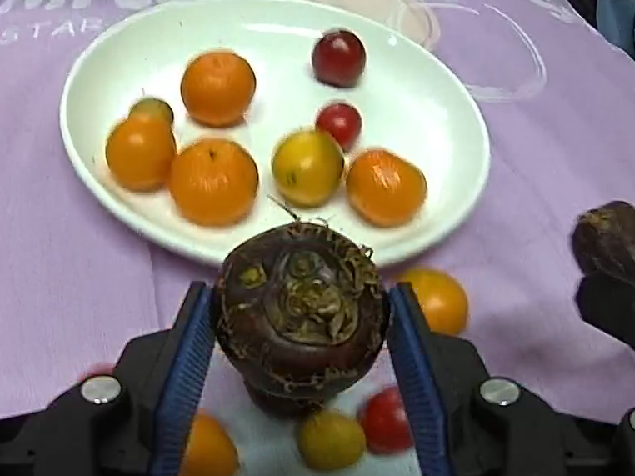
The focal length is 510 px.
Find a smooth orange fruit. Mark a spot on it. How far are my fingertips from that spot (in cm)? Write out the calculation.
Where the fingertips would meet: at (297, 296), depth ≈ 13.1 cm
Smooth orange fruit: at (217, 87), depth ≈ 28.9 cm
Ahead = object depth − fingertip depth = 28.9 − 13.1 = 15.8 cm
Right of the fingertips ≈ -4.6 cm
Down from the fingertips ≈ -7.8 cm
Total distance = √(ahead² + right² + down²) = √(15.8² + (-4.6)² + (-7.8)²) = 18.2 cm
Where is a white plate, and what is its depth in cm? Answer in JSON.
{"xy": [416, 110], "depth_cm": 34.8}
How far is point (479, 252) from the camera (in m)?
0.275
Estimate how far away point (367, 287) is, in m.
0.112
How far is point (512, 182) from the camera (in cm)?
31.8
